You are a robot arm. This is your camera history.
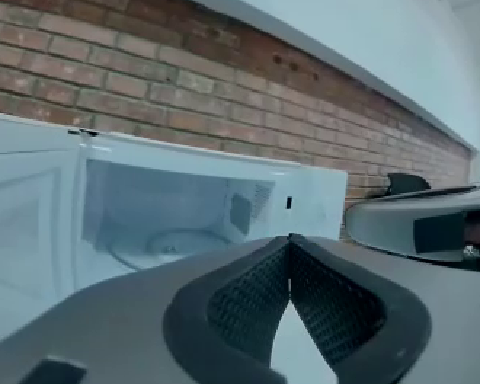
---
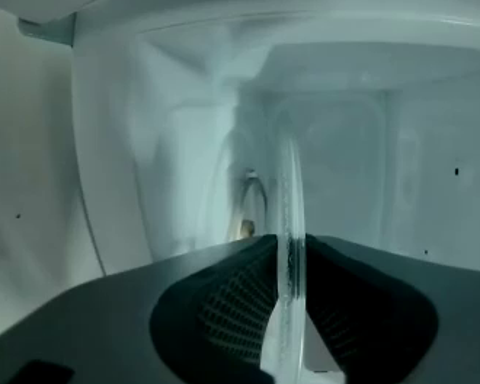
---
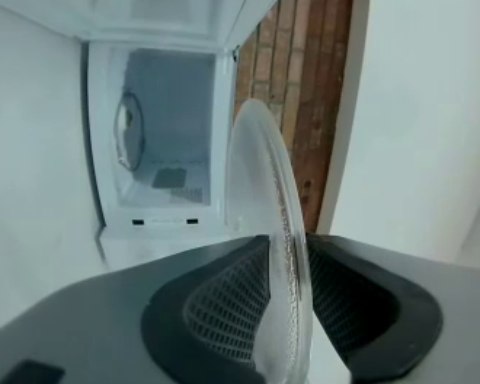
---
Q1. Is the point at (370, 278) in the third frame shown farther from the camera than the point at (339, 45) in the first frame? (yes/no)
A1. no

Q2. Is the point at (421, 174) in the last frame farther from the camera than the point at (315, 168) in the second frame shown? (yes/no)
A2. yes

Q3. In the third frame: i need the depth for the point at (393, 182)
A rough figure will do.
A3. 79 centimetres

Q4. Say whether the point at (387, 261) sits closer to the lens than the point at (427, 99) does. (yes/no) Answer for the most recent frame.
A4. yes

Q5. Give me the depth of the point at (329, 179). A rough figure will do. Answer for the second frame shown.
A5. 28 centimetres

